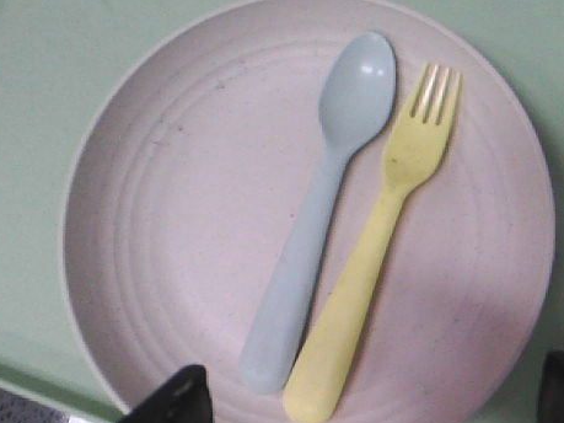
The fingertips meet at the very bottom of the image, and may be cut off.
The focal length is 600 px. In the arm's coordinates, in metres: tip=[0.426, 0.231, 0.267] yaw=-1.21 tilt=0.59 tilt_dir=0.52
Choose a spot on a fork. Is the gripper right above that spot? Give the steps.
Fork: at (418, 139)
Spot straight below the gripper: (421, 389)
Gap right in the picture ~ 0.003 m
Gap up in the picture ~ 0.106 m
Picture right, in the arm's axes = (cos(yaw), sin(yaw)) = (cos(-1.21), sin(-1.21)) = (0.353, -0.936)
Picture up, in the arm's axes = (-sin(yaw), cos(yaw)) = (0.936, 0.353)
Move = gap right * picture right + gap up * picture up = 0.003 * (0.353, -0.936) + 0.106 * (0.936, 0.353) = (0.100, 0.035) m
New position = tip + move = (0.426, 0.231) + (0.100, 0.035) = (0.526, 0.266) m
Distance to move = sqrt(0.100**2 + 0.035**2) = 0.106 m
Lined up (within 0.02 m)? 0.106 >= 0.02, so no
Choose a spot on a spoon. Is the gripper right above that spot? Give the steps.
Spoon: at (358, 94)
Spot straight below the gripper: (421, 389)
Gap right in the picture ~ -0.023 m
Gap up in the picture ~ 0.127 m
Picture right, in the arm's axes = (cos(yaw), sin(yaw)) = (cos(-1.21), sin(-1.21)) = (0.353, -0.936)
Picture up, in the arm's axes = (-sin(yaw), cos(yaw)) = (0.936, 0.353)
Move = gap right * picture right + gap up * picture up = -0.023 * (0.353, -0.936) + 0.127 * (0.936, 0.353) = (0.111, 0.066) m
New position = tip + move = (0.426, 0.231) + (0.111, 0.066) = (0.537, 0.297) m
Distance to move = sqrt(0.111**2 + 0.066**2) = 0.129 m
Lined up (within 0.02 m)? 0.129 >= 0.02, so no
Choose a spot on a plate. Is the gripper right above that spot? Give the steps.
Plate: at (202, 148)
Spot straight below the gripper: (421, 389)
Gap right in the picture ~ -0.095 m
Gap up in the picture ~ 0.108 m
Picture right, in the arm's axes = (cos(yaw), sin(yaw)) = (cos(-1.21), sin(-1.21)) = (0.353, -0.936)
Picture up, in the arm's axes = (-sin(yaw), cos(yaw)) = (0.936, 0.353)
Move = gap right * picture right + gap up * picture up = -0.095 * (0.353, -0.936) + 0.108 * (0.936, 0.353) = (0.068, 0.127) m
New position = tip + move = (0.426, 0.231) + (0.068, 0.127) = (0.494, 0.358) m
Distance to move = sqrt(0.068**2 + 0.127**2) = 0.144 m
Lined up (within 0.02 m)? 0.144 >= 0.02, so no
